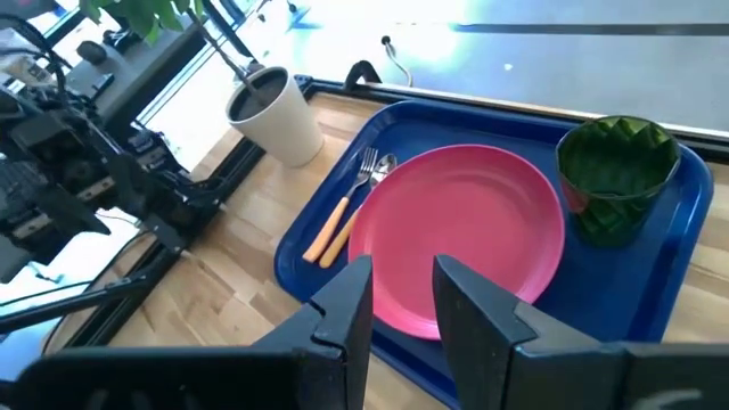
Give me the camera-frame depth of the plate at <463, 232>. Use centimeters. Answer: 45.4 centimeters
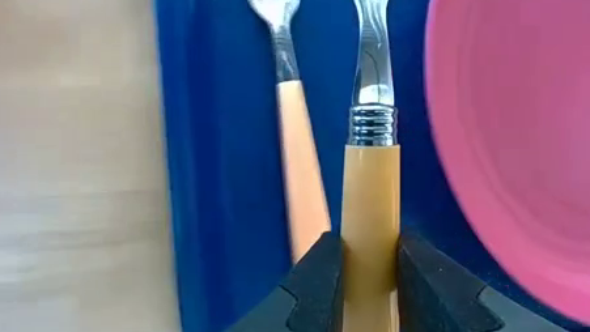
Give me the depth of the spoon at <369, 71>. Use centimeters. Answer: 10.0 centimeters
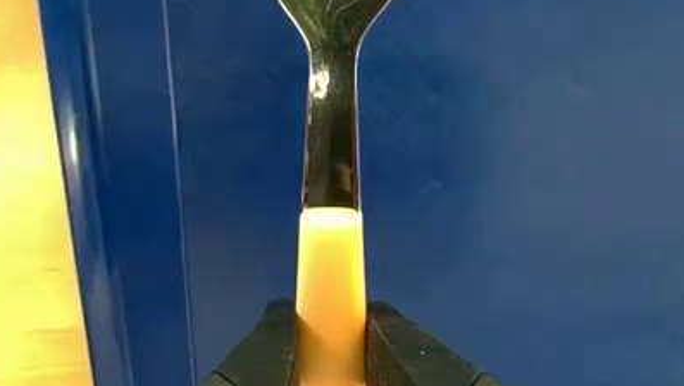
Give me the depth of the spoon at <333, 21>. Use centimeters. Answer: 9.3 centimeters
